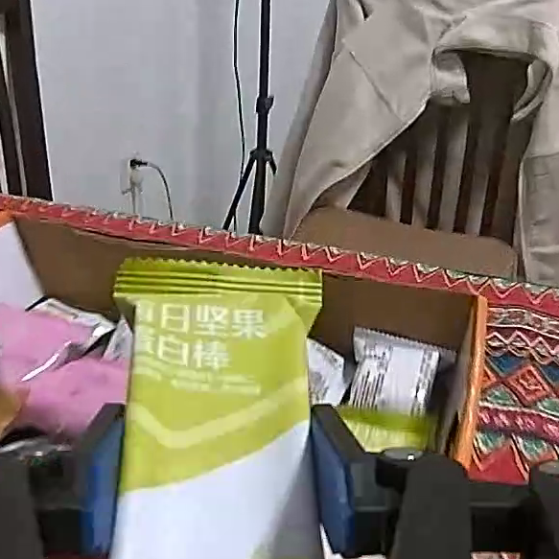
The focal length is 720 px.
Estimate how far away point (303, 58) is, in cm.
176.3
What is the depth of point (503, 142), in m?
1.113
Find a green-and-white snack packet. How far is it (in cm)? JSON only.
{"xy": [214, 506], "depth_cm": 11.5}
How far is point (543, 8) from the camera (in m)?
1.006
